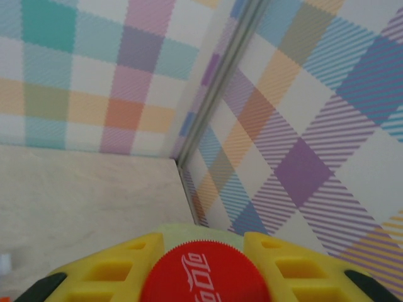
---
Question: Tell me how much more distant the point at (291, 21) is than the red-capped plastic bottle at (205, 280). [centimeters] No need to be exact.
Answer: 40

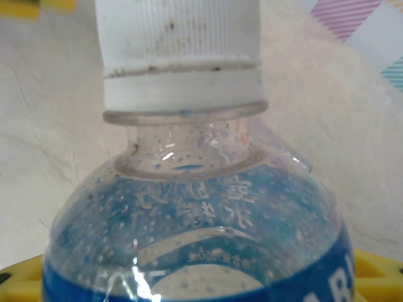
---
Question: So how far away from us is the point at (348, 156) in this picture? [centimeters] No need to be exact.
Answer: 36

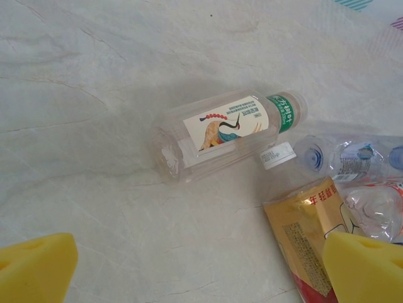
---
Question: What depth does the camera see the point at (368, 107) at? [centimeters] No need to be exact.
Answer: 37

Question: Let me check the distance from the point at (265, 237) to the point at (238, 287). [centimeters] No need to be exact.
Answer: 5

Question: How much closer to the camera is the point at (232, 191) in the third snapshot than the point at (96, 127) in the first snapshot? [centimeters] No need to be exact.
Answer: 41

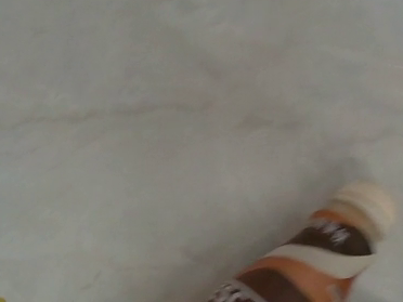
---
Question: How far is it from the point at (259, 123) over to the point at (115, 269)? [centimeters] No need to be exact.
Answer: 11

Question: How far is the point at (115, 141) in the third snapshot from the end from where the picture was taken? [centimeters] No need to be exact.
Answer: 30

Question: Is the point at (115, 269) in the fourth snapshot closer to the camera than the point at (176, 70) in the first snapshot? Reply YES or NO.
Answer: YES

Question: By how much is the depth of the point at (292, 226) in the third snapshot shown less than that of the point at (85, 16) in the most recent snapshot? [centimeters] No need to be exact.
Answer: 4

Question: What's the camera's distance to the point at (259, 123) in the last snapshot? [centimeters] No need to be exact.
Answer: 24

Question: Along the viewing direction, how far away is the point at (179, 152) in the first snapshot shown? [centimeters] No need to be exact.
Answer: 79

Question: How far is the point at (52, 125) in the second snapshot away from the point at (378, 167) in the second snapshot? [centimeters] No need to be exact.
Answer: 45

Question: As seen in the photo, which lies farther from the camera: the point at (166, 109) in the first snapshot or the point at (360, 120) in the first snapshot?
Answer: point at (166, 109) in the first snapshot

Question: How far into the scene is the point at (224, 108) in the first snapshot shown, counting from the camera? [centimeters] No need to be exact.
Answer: 64

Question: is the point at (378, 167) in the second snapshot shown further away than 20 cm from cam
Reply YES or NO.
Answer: YES

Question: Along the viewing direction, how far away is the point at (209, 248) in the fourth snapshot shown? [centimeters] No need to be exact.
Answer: 23

